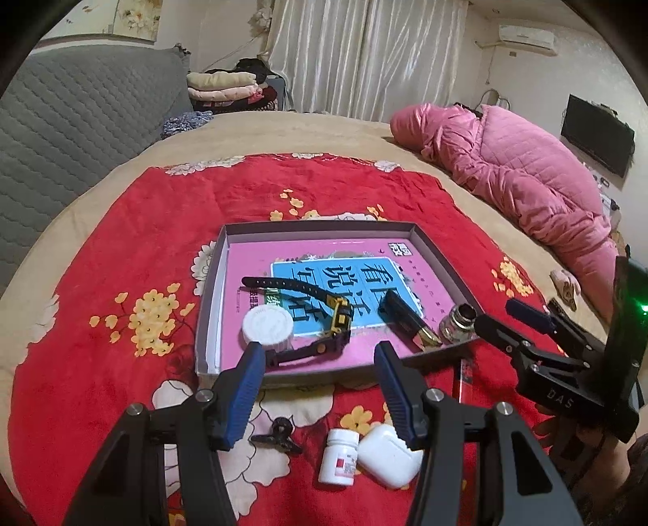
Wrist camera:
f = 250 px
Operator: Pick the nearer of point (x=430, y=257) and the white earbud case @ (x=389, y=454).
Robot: The white earbud case @ (x=389, y=454)
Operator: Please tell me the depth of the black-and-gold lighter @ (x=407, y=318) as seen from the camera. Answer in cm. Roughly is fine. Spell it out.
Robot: Twenty-five centimetres
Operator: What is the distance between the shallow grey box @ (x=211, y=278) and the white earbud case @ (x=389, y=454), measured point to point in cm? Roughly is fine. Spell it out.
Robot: Twenty-five centimetres
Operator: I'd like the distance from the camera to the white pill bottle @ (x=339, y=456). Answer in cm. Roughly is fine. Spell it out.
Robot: Fifteen centimetres
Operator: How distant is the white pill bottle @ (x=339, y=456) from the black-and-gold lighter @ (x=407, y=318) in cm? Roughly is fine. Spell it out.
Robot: Fifteen centimetres
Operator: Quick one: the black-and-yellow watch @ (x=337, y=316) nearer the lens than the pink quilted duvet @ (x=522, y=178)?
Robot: Yes
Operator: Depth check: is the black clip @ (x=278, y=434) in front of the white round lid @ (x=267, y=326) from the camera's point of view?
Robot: Yes
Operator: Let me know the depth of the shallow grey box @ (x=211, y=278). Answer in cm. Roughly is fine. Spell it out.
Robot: Twenty-six centimetres
